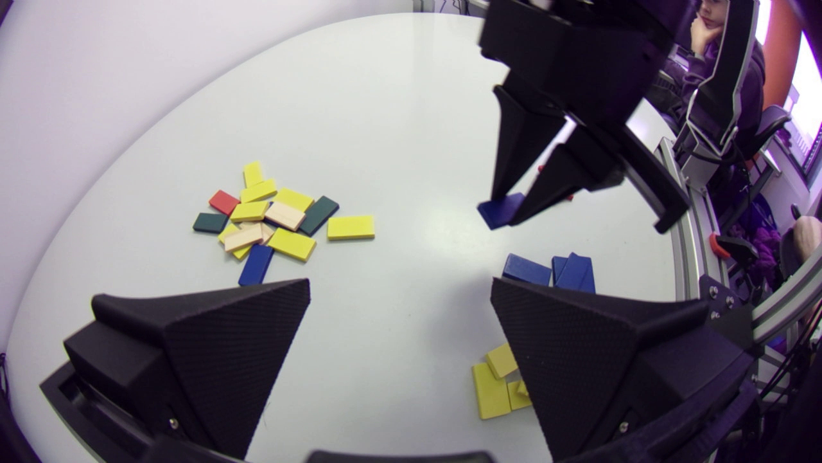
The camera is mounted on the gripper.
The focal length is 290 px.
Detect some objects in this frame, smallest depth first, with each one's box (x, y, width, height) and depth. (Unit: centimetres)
- yellow block: [507, 381, 25, 29]; 16.0 cm
- yellow block: [472, 363, 39, 56]; 16.2 cm
- yellow block: [486, 343, 32, 35]; 17.6 cm
- yellow block: [268, 228, 49, 34]; 24.3 cm
- yellow block: [327, 215, 48, 25]; 25.6 cm
- beige wooden block: [265, 201, 40, 31]; 25.7 cm
- dark green block: [193, 213, 35, 21]; 26.0 cm
- yellow block: [231, 201, 38, 21]; 26.3 cm
- dark green block: [299, 195, 40, 42]; 26.5 cm
- yellow block: [274, 188, 40, 24]; 27.4 cm
- red block: [209, 190, 31, 26]; 27.6 cm
- yellow block: [240, 179, 36, 24]; 28.8 cm
- yellow block: [243, 161, 20, 27]; 30.6 cm

